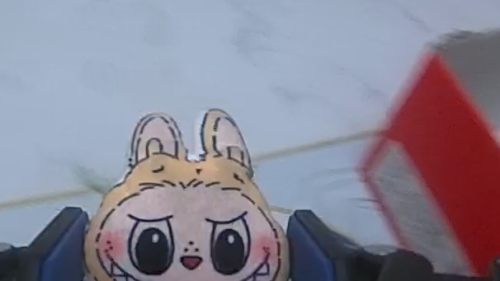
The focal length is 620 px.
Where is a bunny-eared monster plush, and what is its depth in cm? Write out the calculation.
Position in the image: (189, 232)
Endpoints: (95, 217), (267, 205)
Span in the image = √((267 - 95)² + (217 - 205)²) = 172 px
Real span ≈ 4.3 cm
Distance = focal length · real span / span in the image = 620 · 4.3 / 172 = 15.5 cm
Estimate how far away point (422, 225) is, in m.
0.322
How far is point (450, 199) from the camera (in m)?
0.298
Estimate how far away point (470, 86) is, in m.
0.348
